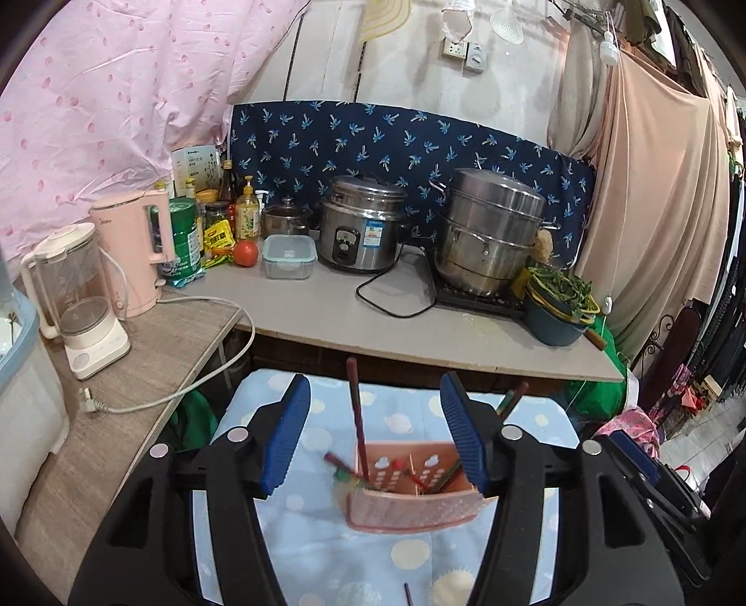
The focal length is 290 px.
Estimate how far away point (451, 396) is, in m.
0.106
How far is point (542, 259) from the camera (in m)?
0.799
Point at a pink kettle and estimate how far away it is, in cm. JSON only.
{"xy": [135, 252], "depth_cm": 41.7}
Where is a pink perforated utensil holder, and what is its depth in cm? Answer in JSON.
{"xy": [410, 504], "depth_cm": 22.8}
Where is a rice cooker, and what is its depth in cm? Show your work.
Pixel: (362, 229)
Endpoints: (320, 220), (400, 230)
Apparent span = sqrt((400 - 320)^2 + (230 - 220)^2) = 81 px
True span ≈ 22.8 cm
Distance = focal length * true span / apparent span = 290 * 22.8 / 81 = 81.6 cm
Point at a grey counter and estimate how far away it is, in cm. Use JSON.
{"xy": [373, 327], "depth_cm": 63.6}
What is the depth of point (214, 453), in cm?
6.3
